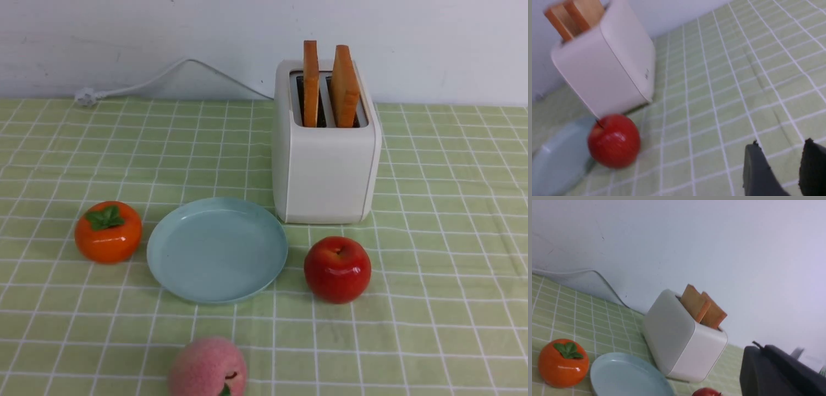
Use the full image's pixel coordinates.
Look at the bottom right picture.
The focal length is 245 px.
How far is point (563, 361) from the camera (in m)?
0.391
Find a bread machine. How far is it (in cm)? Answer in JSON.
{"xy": [679, 336], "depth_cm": 56.5}
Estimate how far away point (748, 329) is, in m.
1.121
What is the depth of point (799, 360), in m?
1.312
